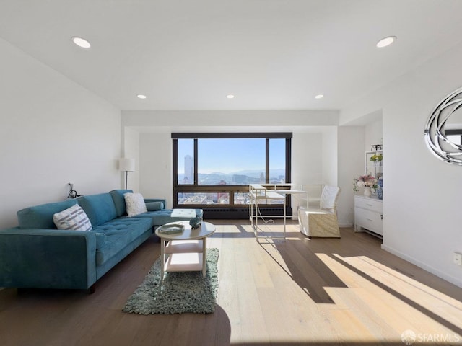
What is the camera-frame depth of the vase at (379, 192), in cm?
328.5
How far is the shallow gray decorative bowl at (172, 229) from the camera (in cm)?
216.4
